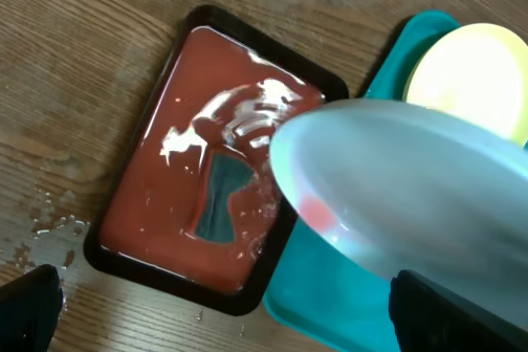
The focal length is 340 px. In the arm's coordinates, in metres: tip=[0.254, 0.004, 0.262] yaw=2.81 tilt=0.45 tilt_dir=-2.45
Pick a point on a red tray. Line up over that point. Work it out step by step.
Red tray: at (161, 194)
Going straight down, the gripper lands at: (163, 177)
Offset right in the picture ≈ -0.002 m
Offset up in the picture ≈ -0.016 m
Picture right, in the arm's axes = (cos(yaw), sin(yaw)) = (cos(2.81), sin(2.81)) = (-0.946, 0.326)
Picture up, in the arm's axes = (-sin(yaw), cos(yaw)) = (-0.326, -0.946)
Move = offset right × picture right + offset up × picture up = -0.002 × (-0.946, 0.326) + (-0.016) × (-0.326, -0.946) = (0.007, 0.014) m
New position = tip + move = (0.254, 0.004) + (0.007, 0.014) = (0.261, 0.018) m
Distance to move = √(0.007² + 0.014²) = 0.016 m
Lined up before moving (within 0.02 m)? 0.016 < 0.02, so yes
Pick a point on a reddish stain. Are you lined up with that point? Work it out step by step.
Reddish stain: at (315, 211)
Going straight down, the gripper lands at: (163, 177)
Offset right in the picture ≈ 0.106 m
Offset up in the picture ≈ -0.013 m
Picture right, in the arm's axes = (cos(yaw), sin(yaw)) = (cos(2.81), sin(2.81)) = (-0.946, 0.326)
Picture up, in the arm's axes = (-sin(yaw), cos(yaw)) = (-0.326, -0.946)
Move = offset right × picture right + offset up × picture up = 0.106 × (-0.946, 0.326) + (-0.013) × (-0.326, -0.946) = (-0.096, 0.047) m
New position = tip + move = (0.254, 0.004) + (-0.096, 0.047) = (0.158, 0.051) m
Distance to move = √((-0.096)² + 0.047²) = 0.107 m
Lined up (within 0.02 m)? 0.107 ≥ 0.02, so no
